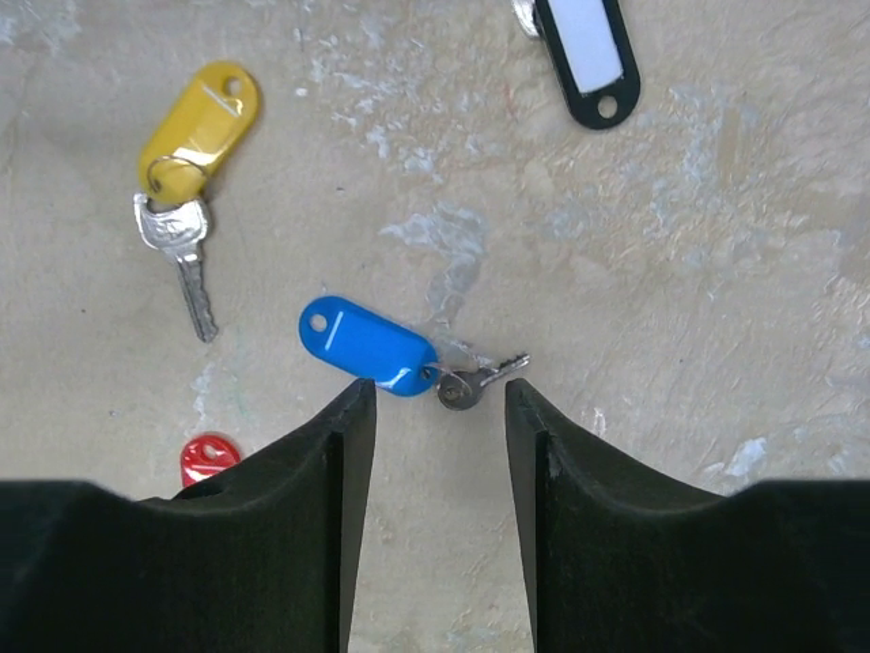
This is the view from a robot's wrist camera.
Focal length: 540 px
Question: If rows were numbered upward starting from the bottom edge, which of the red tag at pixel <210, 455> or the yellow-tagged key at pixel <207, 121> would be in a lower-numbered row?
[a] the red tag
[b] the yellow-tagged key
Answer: a

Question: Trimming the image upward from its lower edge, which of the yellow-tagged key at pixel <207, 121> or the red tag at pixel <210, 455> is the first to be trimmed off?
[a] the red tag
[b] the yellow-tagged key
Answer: a

